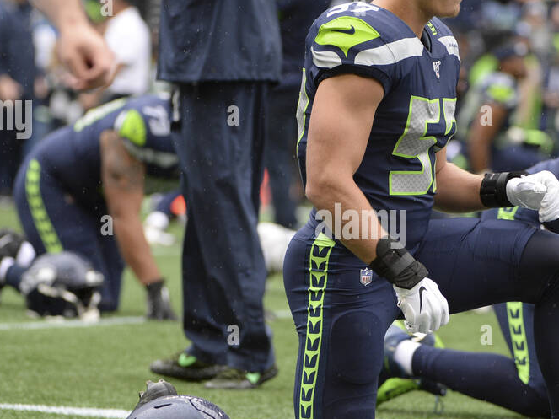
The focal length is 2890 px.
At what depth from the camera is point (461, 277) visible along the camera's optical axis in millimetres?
7527

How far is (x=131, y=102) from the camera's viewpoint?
50.8ft

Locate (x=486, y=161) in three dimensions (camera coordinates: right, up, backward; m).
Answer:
(1.97, 0.46, -27.34)

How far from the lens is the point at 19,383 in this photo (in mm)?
11374

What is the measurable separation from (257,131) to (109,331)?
3.24m

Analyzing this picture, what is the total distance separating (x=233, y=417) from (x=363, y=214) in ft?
10.6

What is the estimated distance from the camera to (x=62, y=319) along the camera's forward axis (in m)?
16.0

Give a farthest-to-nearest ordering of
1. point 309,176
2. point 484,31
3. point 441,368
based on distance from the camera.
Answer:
point 484,31 > point 441,368 > point 309,176

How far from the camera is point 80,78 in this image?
477 cm

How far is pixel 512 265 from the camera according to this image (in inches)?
291

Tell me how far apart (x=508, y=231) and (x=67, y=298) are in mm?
8574

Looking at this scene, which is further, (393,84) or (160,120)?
(160,120)

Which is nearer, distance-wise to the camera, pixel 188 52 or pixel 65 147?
pixel 188 52

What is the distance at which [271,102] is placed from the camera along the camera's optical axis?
59.3 feet

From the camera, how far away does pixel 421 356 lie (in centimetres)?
1072

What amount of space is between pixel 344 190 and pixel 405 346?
12.6 ft

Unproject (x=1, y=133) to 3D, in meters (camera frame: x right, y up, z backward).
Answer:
(-3.38, 0.92, -35.17)

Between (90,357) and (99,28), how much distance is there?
45.4 feet

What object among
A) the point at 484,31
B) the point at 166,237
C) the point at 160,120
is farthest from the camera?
the point at 484,31

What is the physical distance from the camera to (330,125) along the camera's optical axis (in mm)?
7126

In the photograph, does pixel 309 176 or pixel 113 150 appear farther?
pixel 113 150

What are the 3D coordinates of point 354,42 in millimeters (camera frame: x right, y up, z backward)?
(187, 417, -7214)

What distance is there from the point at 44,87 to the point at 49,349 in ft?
71.3
